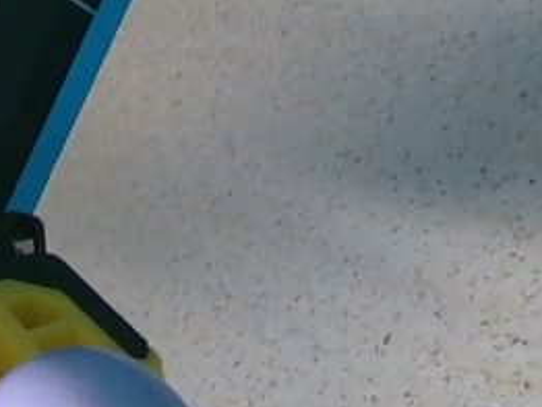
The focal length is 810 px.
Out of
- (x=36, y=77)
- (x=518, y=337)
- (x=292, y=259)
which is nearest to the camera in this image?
(x=518, y=337)

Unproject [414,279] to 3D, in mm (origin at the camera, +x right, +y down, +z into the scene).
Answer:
(65, 35, 373)

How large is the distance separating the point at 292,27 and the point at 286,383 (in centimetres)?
23.3

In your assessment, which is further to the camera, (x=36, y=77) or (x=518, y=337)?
(x=36, y=77)

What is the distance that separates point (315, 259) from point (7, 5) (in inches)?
16.97

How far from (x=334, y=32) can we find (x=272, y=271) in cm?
15.0

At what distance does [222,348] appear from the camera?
1.445ft

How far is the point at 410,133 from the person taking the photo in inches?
16.30

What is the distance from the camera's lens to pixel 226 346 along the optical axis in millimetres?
439

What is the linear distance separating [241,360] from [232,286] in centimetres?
4.8

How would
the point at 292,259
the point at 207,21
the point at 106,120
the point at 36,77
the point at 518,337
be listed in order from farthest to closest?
the point at 36,77 > the point at 106,120 > the point at 207,21 > the point at 292,259 > the point at 518,337

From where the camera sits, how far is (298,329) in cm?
40.8

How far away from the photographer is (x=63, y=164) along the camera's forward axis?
66.5cm

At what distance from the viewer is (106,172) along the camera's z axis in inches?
23.99

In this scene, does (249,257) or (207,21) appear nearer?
(249,257)

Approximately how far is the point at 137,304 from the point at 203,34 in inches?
8.03

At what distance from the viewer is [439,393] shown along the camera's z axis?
0.337 meters

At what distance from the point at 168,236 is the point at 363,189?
0.503 feet

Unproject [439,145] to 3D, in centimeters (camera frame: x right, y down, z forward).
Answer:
(8.0, -2.7, 39.8)

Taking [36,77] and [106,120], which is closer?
[106,120]

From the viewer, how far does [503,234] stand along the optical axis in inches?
13.84

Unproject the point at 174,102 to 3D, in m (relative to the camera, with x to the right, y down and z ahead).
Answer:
(-0.069, -0.071, 0.584)

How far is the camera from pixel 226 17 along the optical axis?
581mm
